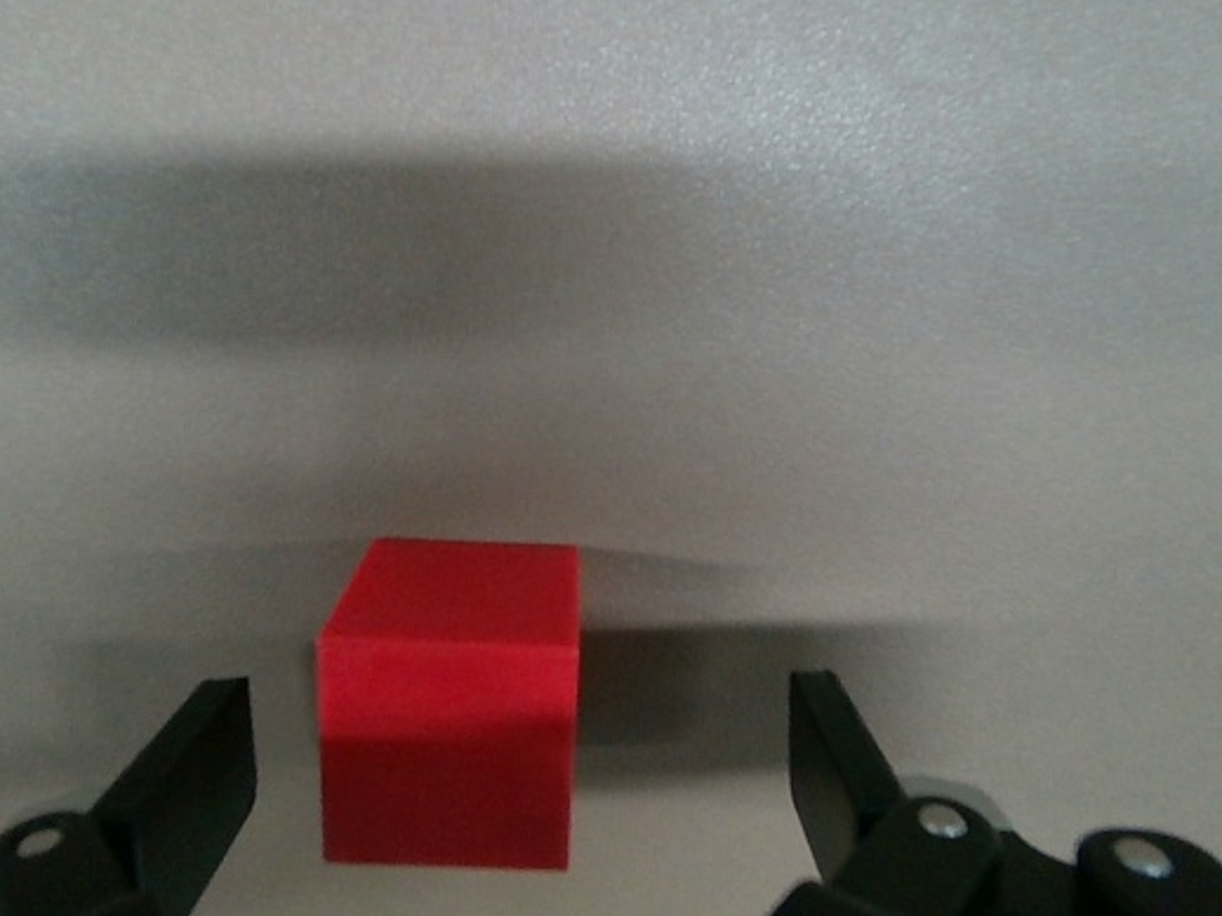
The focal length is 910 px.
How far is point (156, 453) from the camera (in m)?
0.145
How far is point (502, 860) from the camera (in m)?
0.124
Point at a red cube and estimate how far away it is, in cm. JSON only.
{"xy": [453, 700], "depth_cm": 12.0}
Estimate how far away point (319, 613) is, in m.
0.151
